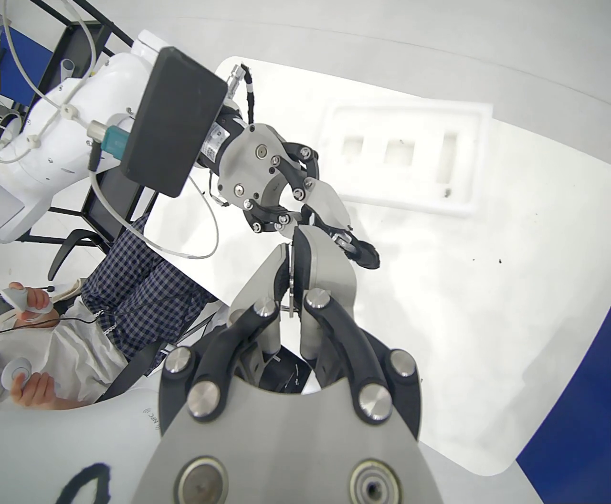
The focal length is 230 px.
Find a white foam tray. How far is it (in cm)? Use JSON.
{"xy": [418, 154], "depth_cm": 42.2}
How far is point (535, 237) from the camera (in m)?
0.37
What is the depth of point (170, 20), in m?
1.53
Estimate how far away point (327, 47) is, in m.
1.16
